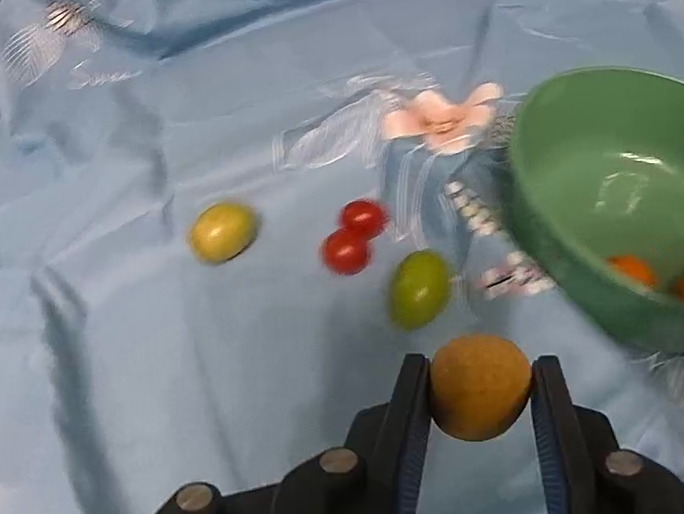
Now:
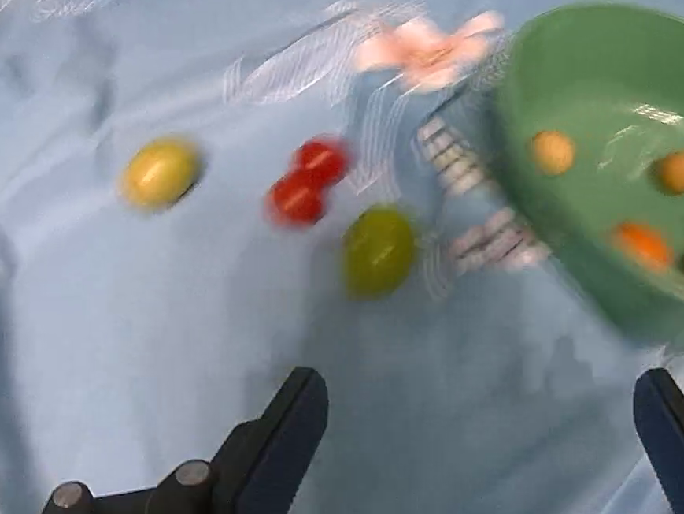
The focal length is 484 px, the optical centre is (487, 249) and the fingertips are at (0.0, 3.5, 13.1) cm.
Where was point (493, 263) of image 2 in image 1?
[511, 294]
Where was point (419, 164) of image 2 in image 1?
[445, 217]
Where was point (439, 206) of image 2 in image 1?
[465, 250]
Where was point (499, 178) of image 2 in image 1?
[511, 225]
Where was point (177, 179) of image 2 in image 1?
[239, 236]
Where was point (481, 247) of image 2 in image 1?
[501, 281]
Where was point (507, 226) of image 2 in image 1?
[519, 265]
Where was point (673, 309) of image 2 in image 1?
[661, 323]
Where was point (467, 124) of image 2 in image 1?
[482, 182]
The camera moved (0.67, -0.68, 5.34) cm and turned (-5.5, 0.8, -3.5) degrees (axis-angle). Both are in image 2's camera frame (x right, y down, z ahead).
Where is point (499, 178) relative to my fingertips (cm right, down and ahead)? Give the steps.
In image 1: (511, 225)
Lens distortion: small
Without the rotation = (511, 225) rotated by (5.5, -0.8, 3.5) degrees = (507, 179)
Parallax in x = 507 - 499 = 8 px, too small to triangulate
Estimated depth: about 22.8 cm
Right of the camera = (x - centre x) * depth / focal length = (499 - 487) * 22.8 / 484 = 0.6 cm
Down from the camera = (y - centre y) * depth / focal length = (178 - 249) * 22.8 / 484 = -3.3 cm
Offset = (right, down, depth) - fingertips = (0.6, -3.3, 22.8) - (0.0, 3.5, 13.1) = (0.6, -6.8, 9.7) cm
Is that point where the fingertips would close? no
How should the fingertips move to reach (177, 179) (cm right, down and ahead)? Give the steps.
In image 1: (239, 236)
Lens distortion: too large to triangulate
Estimated depth: about 21.5 cm
Right of the camera: about -16.3 cm
Down from the camera: about -3.6 cm
Offset = (right, down, depth) - fingertips = (-16.3, -3.6, 21.5) - (0.0, 3.5, 13.1) = (-16.3, -7.1, 8.4) cm
Is that point where the fingertips would close? no
